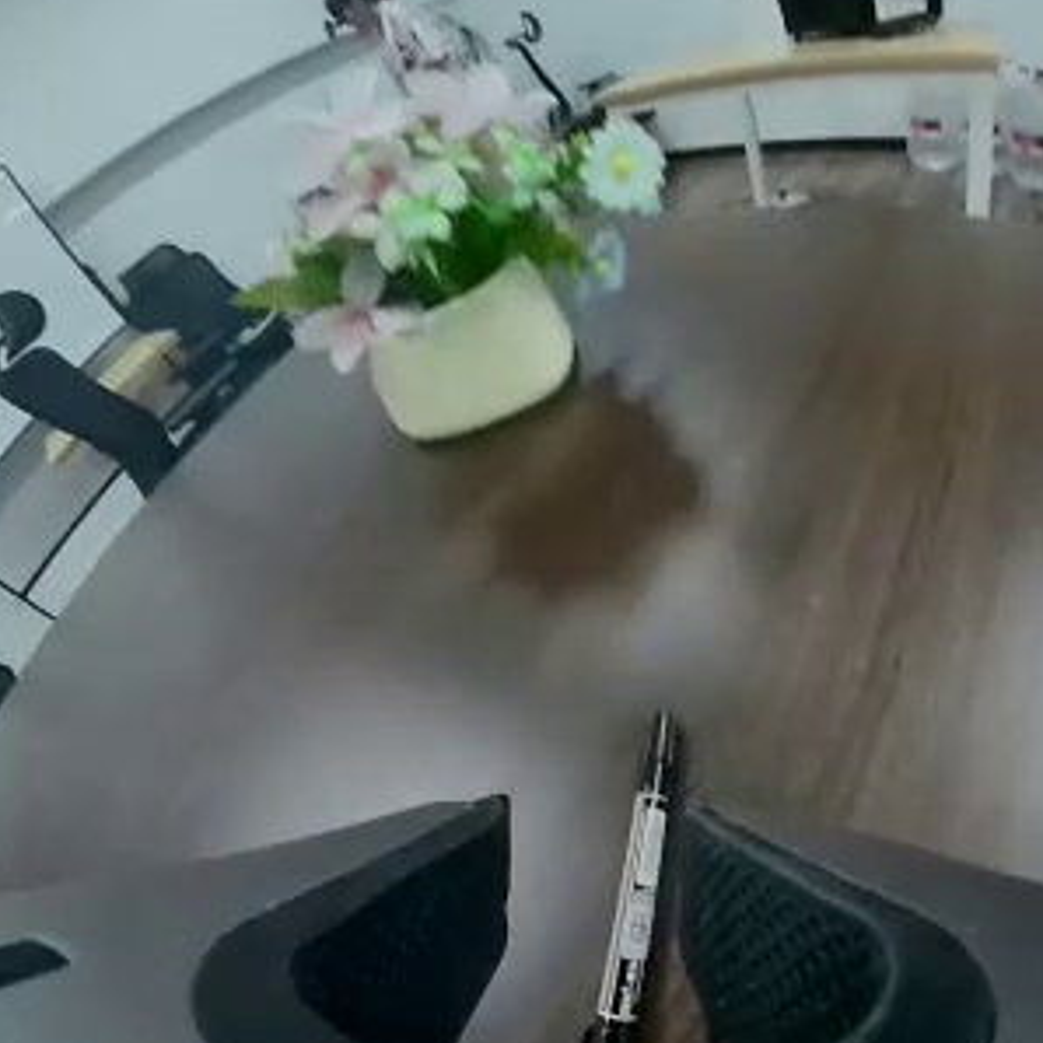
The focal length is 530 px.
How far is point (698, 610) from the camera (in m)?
0.197
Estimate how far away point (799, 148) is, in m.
2.410
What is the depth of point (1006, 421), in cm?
19.9
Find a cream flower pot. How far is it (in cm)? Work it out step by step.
Location: (488, 355)
Opposite edges: (441, 305), (508, 416)
Apparent size = √((508 − 441)² + (416 − 305)²) = 130 px
True size ≈ 7.3 cm
Distance = focal length × true size / apparent size = 530 × 7.3 / 130 = 29.8 cm
